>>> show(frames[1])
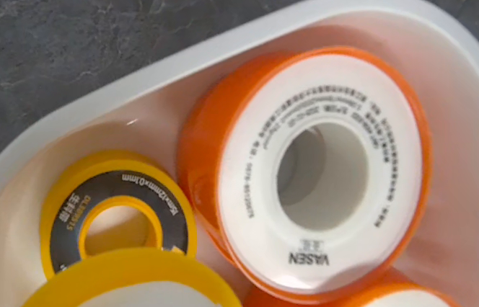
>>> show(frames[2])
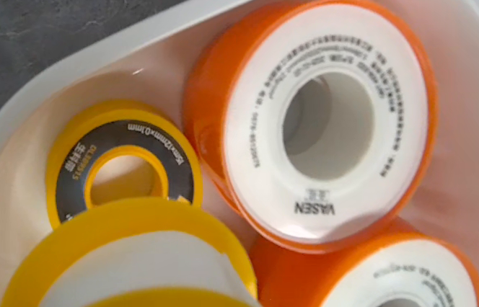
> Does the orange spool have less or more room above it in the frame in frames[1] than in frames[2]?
more
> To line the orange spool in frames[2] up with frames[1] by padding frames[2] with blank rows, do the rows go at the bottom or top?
top
